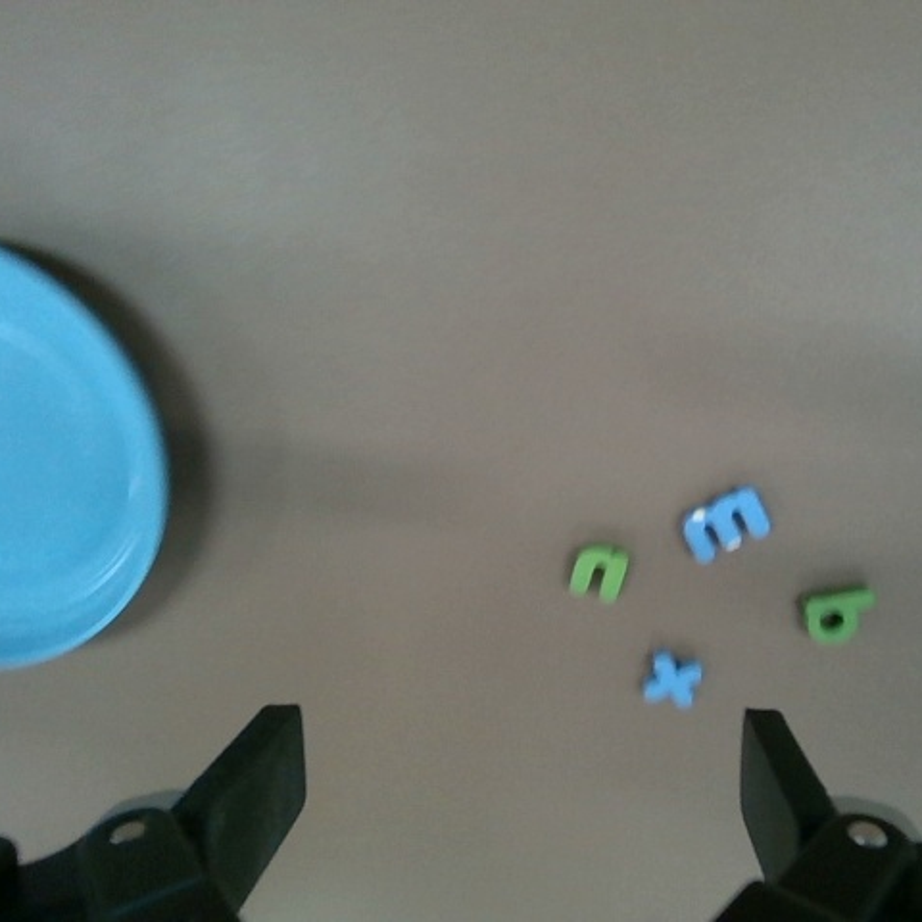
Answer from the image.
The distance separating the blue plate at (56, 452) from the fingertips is 0.295 m.
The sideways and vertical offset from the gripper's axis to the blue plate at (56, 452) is 0.226 m to the left and 0.054 m up.
